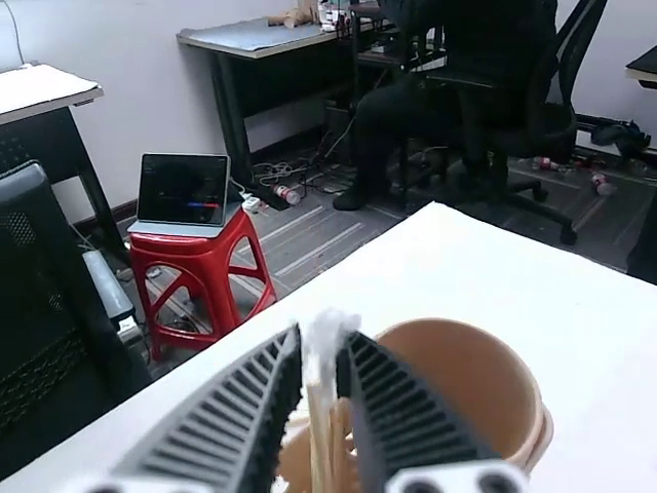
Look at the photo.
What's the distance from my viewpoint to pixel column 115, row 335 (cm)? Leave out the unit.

64.0

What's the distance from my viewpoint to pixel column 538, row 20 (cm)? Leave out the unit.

142.9

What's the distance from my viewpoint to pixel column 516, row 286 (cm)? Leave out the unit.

50.3

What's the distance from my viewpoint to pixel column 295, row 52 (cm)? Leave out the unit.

215.0

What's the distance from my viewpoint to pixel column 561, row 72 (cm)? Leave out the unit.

157.8

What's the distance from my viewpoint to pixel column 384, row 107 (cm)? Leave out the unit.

173.8

